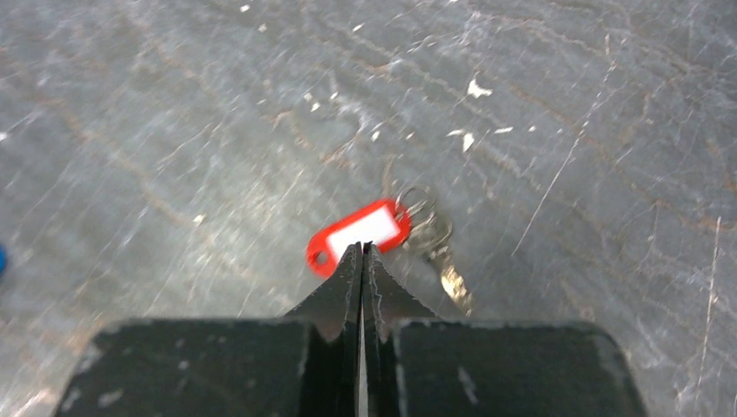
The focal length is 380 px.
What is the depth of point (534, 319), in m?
0.17
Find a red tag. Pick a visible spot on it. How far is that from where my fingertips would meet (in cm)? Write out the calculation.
Where the fingertips would meet: at (362, 252), depth ≈ 15.0 cm
Red tag: at (372, 225), depth ≈ 16.6 cm
Ahead = object depth - fingertip depth = 16.6 - 15.0 = 1.6 cm
Right of the fingertips ≈ 0.4 cm
Down from the fingertips ≈ -1.0 cm
Distance = √(ahead² + right² + down²) = √(1.6² + 0.4² + (-1.0)²) = 1.9 cm
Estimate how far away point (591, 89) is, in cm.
17.2
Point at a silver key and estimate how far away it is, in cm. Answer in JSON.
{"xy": [431, 230], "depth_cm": 16.8}
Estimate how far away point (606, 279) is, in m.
0.17
